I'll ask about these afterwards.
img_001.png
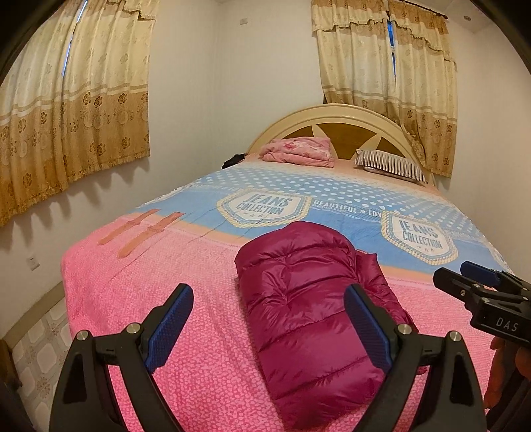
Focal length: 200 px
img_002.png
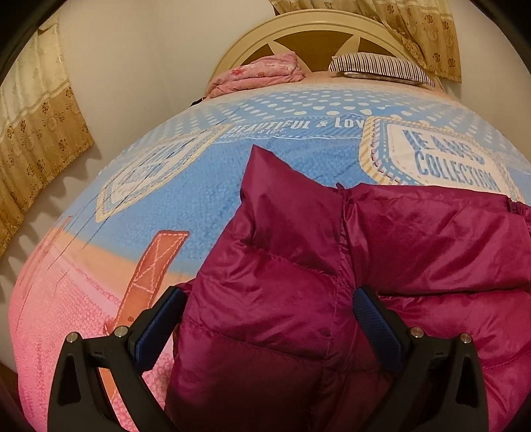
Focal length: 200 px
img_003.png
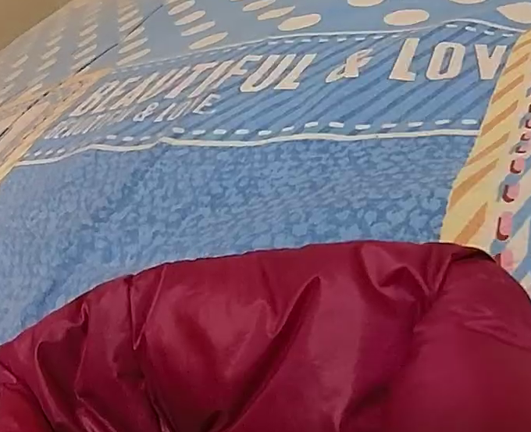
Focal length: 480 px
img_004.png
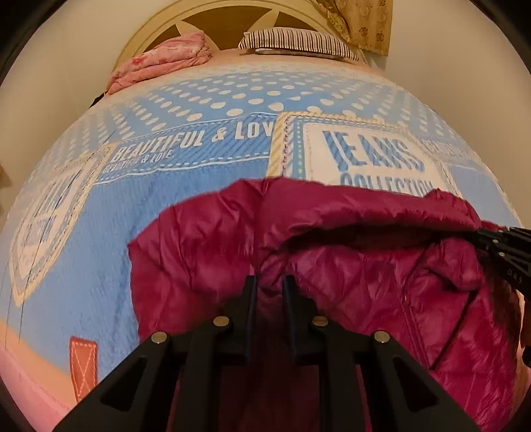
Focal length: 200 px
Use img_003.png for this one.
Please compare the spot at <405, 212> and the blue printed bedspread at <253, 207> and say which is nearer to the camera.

The spot at <405, 212>

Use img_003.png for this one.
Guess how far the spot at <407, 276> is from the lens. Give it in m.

0.09 m

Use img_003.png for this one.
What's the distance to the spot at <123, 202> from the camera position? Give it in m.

0.21 m

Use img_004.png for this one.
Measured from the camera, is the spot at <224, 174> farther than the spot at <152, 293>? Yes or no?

Yes

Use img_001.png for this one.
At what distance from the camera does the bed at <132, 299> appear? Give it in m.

0.31 m

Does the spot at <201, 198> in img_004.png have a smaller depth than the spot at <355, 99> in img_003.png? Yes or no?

Yes

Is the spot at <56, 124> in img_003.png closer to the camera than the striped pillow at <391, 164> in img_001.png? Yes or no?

Yes

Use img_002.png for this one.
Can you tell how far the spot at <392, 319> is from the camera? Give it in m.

0.07 m

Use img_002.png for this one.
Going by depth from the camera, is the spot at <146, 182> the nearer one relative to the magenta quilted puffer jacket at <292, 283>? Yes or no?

No

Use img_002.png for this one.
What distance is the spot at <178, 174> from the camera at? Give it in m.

0.30 m

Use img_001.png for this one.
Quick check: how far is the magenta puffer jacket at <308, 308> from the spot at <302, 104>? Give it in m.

2.01 m

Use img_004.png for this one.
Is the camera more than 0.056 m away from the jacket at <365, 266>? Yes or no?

Yes

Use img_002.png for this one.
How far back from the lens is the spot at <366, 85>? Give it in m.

0.66 m

